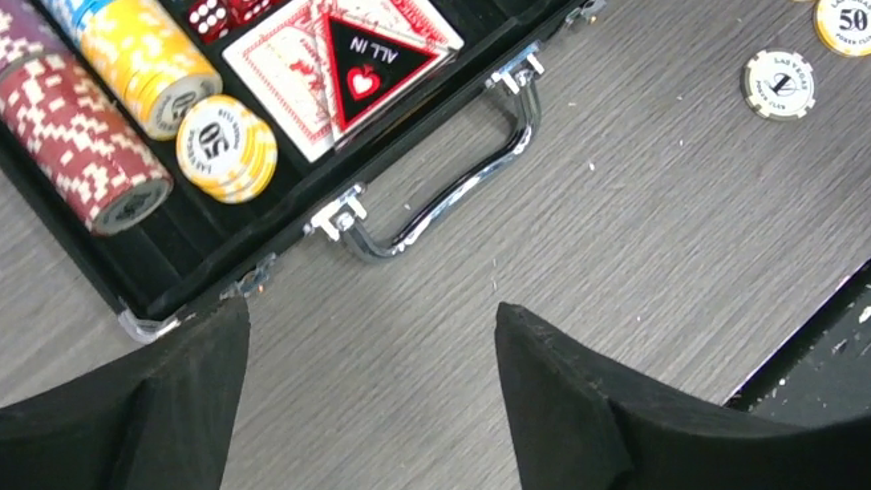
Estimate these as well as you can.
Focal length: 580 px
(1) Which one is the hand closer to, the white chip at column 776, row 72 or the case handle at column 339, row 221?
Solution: case handle
